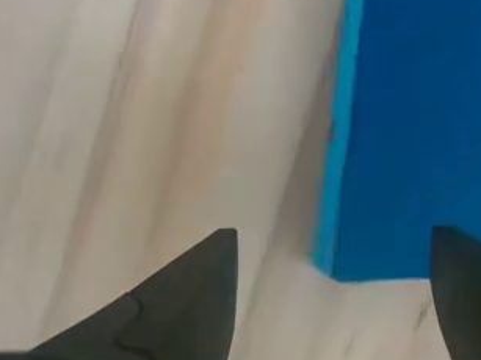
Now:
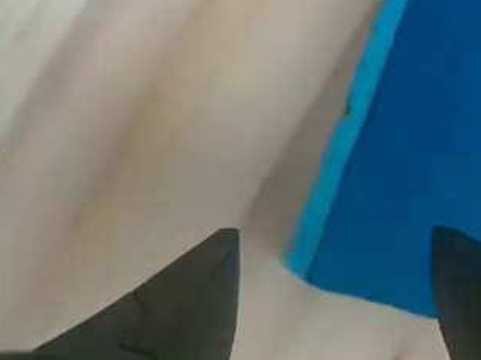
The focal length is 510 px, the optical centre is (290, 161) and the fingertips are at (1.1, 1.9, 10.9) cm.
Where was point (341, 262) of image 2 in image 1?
[357, 256]
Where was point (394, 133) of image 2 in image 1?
[375, 144]
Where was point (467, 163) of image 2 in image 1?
[442, 150]
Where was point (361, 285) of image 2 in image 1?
[376, 270]
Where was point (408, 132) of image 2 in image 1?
[387, 139]
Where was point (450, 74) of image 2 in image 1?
[411, 81]
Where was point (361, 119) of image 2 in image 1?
[345, 141]
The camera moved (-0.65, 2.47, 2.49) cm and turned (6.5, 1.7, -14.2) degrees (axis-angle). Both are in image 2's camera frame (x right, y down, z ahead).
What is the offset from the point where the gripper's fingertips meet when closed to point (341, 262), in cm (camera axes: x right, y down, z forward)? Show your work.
Match in image 1: (357, 256)
Lens distortion: small
With the camera's turn undone = (357, 256) rotated by (-6.5, -1.7, 14.2) degrees = (310, 329)
Shift in y = 329 - 262 = 67 px
Pixels from centre = 329 - 161 = 168 px
Depth = (focal length * move down - pixels from centre * move ahead) / shift = (510 * 2.47 - 168 * 2.49) / 67 = (1259.7 - 418.32) / 67 = 841.38 / 67 = 12.6 cm
Right of the camera = (x - centre x) * depth / focal length = (341 - 290) * 12.6 / 510 = 1.3 cm
Down from the camera = (y - centre y) * depth / focal length = (262 - 161) * 12.6 / 510 = 2.5 cm
From the fingertips = (right, down, depth) - fingertips = (1.3, 2.5, 12.6) - (1.1, 1.9, 10.9) = (0.2, 0.6, 1.7) cm
Would closing now pinch that exact spot? maybe
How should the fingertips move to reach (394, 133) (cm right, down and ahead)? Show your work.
Match in image 1: (375, 144)
Lens distortion: small
With the camera's turn undone = (375, 144) rotated by (-6.5, -1.7, 14.2) degrees = (354, 221)
Shift in y = 221 - 133 = 88 px
Pixels from centre = 221 - 161 = 60 px
Depth = (focal length * move down - pixels from centre * move ahead) / shift = (510 * 2.47 - 60 * 2.49) / 88 = (1259.7 - 149.4) / 88 = 1110.3 / 88 = 12.6 cm
Right of the camera = (x - centre x) * depth / focal length = (394 - 290) * 12.6 / 510 = 2.6 cm
Down from the camera = (y - centre y) * depth / focal length = (133 - 161) * 12.6 / 510 = -0.7 cm
From the fingertips = (right, down, depth) - fingertips = (2.6, -0.7, 12.6) - (1.1, 1.9, 10.9) = (1.5, -2.6, 1.7) cm
Would closing now pinch that exact spot? no
